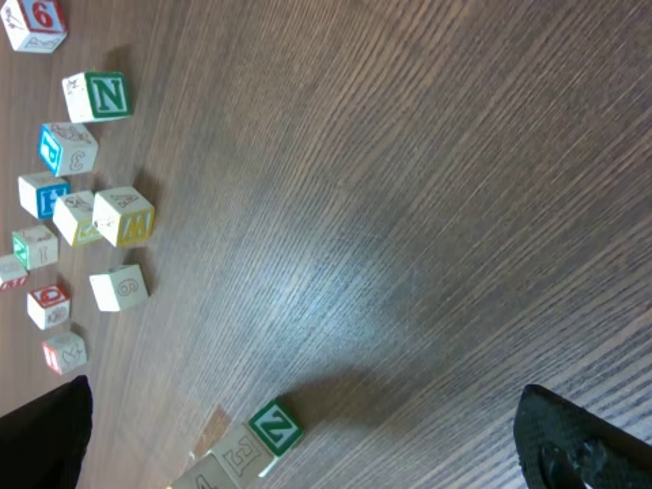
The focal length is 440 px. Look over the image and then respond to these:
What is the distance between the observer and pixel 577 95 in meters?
0.161

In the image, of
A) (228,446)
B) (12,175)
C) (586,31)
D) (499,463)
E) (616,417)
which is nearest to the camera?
(586,31)

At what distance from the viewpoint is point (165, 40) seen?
10.50 inches

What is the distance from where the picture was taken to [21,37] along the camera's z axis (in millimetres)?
307

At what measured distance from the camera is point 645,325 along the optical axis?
6.66 inches

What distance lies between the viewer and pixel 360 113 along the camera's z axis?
20.9 centimetres

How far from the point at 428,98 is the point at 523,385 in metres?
0.134

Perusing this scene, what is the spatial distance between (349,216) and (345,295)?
0.045 metres

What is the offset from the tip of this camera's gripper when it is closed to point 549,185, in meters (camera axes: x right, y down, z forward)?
(0.091, -0.058, 0.079)

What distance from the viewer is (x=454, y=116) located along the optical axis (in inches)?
7.32

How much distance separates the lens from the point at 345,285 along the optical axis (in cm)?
24.1

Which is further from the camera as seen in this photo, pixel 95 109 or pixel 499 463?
pixel 95 109

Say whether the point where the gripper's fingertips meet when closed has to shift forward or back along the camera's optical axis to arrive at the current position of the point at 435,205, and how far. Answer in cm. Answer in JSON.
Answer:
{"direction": "forward", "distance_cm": 10.6}

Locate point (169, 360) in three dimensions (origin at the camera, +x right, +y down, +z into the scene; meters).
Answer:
(-0.133, 0.098, 0.366)

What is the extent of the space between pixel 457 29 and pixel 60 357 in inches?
18.20

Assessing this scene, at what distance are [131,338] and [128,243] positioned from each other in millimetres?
121

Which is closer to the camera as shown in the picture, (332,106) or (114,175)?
(332,106)

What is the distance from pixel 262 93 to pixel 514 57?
12.6cm

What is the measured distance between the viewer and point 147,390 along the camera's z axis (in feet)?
1.321

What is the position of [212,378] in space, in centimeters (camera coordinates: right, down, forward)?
(-8.8, 10.4, 33.8)

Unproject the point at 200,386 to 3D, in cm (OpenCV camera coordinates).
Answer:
(-10.1, 11.4, 34.9)

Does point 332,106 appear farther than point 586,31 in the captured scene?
Yes

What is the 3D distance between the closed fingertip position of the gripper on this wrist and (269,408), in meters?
0.214

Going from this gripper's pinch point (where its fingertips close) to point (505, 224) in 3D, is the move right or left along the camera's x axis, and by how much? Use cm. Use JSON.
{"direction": "right", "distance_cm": 8.0}

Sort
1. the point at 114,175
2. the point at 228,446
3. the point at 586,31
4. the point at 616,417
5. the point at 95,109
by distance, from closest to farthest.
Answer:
1. the point at 586,31
2. the point at 616,417
3. the point at 228,446
4. the point at 95,109
5. the point at 114,175

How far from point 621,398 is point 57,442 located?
0.198 meters

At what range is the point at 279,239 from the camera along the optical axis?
0.850 feet
